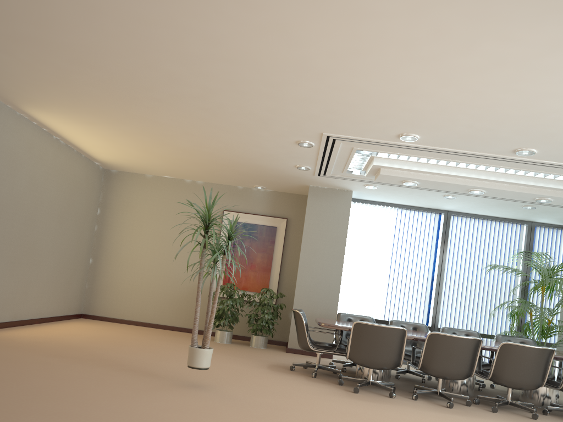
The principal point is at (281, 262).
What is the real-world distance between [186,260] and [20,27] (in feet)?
19.3

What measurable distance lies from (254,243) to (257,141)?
10.9 feet

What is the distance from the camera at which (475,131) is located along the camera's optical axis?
5142mm

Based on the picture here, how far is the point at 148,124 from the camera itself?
646 cm

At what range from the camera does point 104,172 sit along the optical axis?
9.83 meters

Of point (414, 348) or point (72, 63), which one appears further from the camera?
point (414, 348)

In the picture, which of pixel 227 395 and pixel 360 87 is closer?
pixel 360 87

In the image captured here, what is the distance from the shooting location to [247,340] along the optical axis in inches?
377

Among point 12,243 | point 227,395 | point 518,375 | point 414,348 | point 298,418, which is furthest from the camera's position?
point 12,243

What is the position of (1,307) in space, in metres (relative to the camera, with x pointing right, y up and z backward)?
(-4.01, -0.64, -6.96)

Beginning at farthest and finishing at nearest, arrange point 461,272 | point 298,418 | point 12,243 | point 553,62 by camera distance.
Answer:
point 461,272
point 12,243
point 298,418
point 553,62

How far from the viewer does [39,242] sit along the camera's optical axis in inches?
304

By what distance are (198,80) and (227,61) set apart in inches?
23.5

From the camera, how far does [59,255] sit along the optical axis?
27.7 feet

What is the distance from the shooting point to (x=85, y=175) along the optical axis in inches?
356

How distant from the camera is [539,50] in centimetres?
346

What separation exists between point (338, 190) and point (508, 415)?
4.69 metres

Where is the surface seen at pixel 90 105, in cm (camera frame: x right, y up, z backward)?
(-236, 195, -600)

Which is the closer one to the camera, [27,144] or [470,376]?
[470,376]

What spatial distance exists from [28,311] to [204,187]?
396cm

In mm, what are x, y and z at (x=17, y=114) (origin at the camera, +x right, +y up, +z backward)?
(-3658, 2062, -6727)

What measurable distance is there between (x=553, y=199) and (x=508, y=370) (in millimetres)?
2661

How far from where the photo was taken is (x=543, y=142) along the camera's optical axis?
5.21 metres
